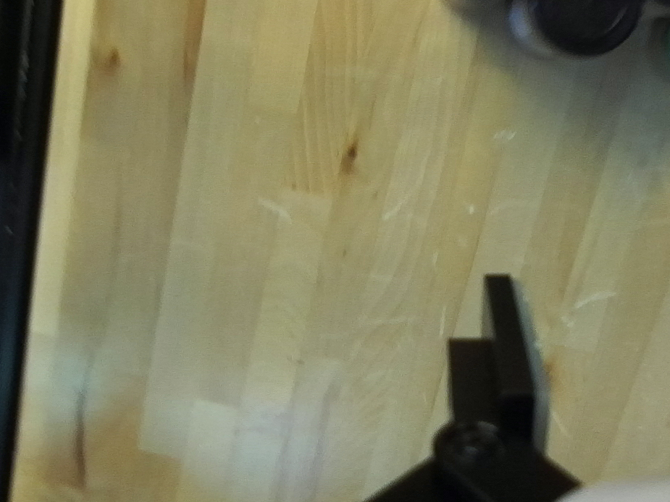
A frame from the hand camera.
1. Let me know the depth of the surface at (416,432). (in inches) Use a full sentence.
The distance from the camera to the surface at (416,432) is 18.0 inches.
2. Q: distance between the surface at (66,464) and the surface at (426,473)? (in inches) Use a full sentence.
The vector from the surface at (66,464) to the surface at (426,473) has a length of 17.1 inches.
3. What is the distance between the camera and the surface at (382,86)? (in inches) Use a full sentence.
The distance from the camera to the surface at (382,86) is 16.2 inches.
